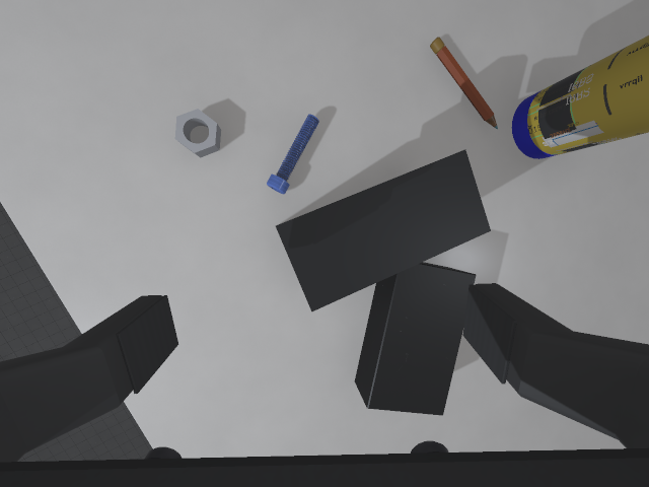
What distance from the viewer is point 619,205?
257 mm

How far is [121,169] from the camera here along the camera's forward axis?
185 mm

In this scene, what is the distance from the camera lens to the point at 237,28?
0.624 ft

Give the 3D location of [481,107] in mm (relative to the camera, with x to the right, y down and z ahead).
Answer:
(130, -113, 218)

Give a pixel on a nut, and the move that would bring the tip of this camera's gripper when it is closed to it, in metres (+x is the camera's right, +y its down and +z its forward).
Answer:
(193, 122), offset (-0.089, -0.110, 0.087)

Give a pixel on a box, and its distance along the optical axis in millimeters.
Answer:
(413, 339), 193 millimeters

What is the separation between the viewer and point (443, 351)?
0.648 feet

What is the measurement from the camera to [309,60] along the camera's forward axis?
20.0 centimetres

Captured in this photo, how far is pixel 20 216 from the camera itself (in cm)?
17.7

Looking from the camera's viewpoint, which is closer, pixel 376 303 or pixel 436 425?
pixel 376 303

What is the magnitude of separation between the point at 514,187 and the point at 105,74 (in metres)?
0.331

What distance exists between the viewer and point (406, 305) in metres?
0.190

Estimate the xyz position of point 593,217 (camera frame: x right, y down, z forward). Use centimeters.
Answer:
(25.9, -2.5, 25.3)

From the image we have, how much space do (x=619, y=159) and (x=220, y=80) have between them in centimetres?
36.5

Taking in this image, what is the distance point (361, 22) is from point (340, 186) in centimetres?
12.6

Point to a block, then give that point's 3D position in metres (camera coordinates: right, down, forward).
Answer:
(384, 229), at (0.034, -0.008, 0.147)

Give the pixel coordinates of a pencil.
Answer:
(462,81)

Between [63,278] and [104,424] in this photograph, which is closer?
[63,278]

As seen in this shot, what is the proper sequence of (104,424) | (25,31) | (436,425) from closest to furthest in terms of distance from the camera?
1. (25,31)
2. (436,425)
3. (104,424)

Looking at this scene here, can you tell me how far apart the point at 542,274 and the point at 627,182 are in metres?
0.126

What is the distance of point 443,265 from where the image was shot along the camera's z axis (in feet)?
0.757

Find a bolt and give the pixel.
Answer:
[293, 155]
